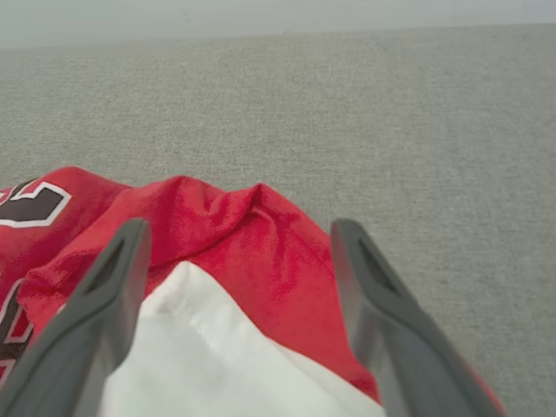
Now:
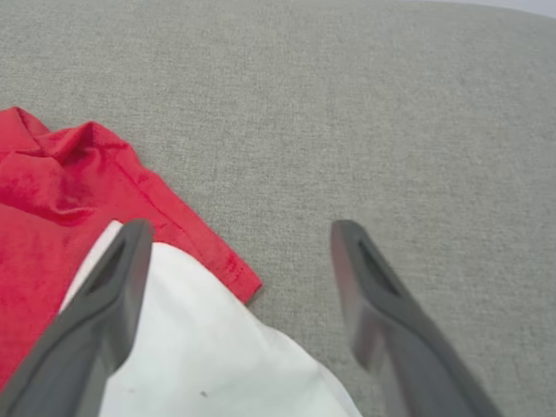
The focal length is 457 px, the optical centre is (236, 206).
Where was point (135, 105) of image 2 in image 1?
[234, 159]
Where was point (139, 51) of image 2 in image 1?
[230, 102]
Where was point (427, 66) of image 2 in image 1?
[555, 94]
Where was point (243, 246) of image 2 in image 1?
hidden
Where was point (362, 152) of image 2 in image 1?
[502, 198]
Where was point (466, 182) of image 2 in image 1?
out of view
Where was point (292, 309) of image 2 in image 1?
hidden
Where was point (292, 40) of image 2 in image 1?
[394, 77]
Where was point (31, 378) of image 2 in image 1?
on the gripper
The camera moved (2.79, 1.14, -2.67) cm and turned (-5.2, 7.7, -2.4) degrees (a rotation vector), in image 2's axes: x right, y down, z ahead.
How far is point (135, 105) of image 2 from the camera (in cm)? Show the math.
Same point in image 1: (234, 159)
Lens distortion: small
Without the rotation = (234, 159) rotated by (5.2, -7.7, 2.4) degrees = (175, 115)
Shift in x = 175 - 135 = 40 px
Pixels from centre = 175 - 236 = -61 px
Depth = (focal length * move right - pixels from centre * move ahead) / shift = (457 * 2.79 - (-61) * (-2.67)) / 40 = (1275.03 - 162.87) / 40 = 1112.16 / 40 = 27.8 cm
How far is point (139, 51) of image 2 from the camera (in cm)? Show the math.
Same point in image 1: (230, 102)
Lens distortion: small
Without the rotation = (230, 102) rotated by (5.2, -7.7, 2.4) degrees = (173, 54)
Shift in x = 173 - 139 = 34 px
Pixels from centre = 173 - 236 = -63 px
Depth = (focal length * move right - pixels from centre * move ahead) / shift = (457 * 2.79 - (-63) * (-2.67)) / 34 = (1275.03 - 168.21) / 34 = 1106.82 / 34 = 32.6 cm
